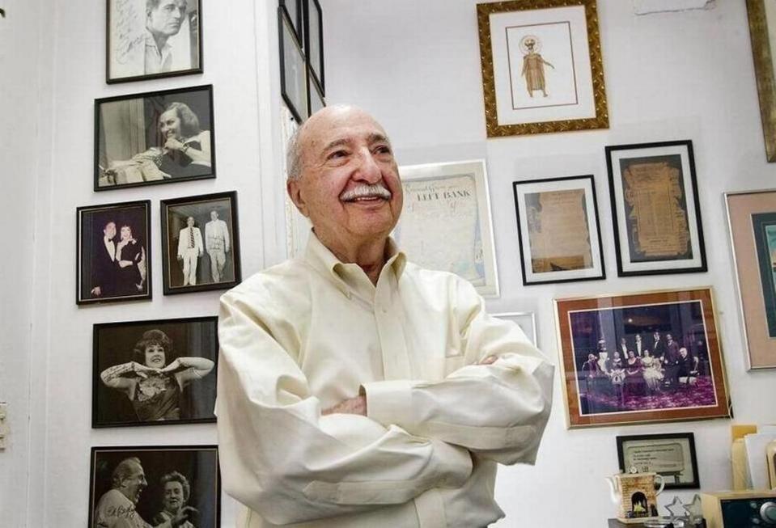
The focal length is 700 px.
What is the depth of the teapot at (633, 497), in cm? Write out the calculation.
Edge pixels: (609, 485), (664, 485)
Actual size ≈ 17.6 cm
Apparent size = 664 − 609 = 55 px
Depth = focal length × actual size ÷ apparent size = 700 × 17.6 ÷ 55 = 224.0 cm
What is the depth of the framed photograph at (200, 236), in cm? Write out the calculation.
Edge pixels: (200, 195), (200, 291)
Actual size ≈ 23.7 cm
Apparent size = 291 − 195 = 96 px
Depth = focal length × actual size ÷ apparent size = 700 × 23.7 ÷ 96 = 172.8 cm
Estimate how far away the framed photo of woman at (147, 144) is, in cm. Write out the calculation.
Edge pixels: (94, 138), (214, 138)
Actual size ≈ 30.7 cm
Apparent size = 214 − 94 = 120 px
Depth = focal length × actual size ÷ apparent size = 700 × 30.7 ÷ 120 = 179.1 cm
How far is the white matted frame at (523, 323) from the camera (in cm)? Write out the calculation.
Edge pixels: (493, 314), (538, 345)
Actual size ≈ 19.6 cm
Apparent size = √((538 − 493)² + (345 − 314)²) = 55 px
Depth = focal length × actual size ÷ apparent size = 700 × 19.6 ÷ 55 = 249.5 cm
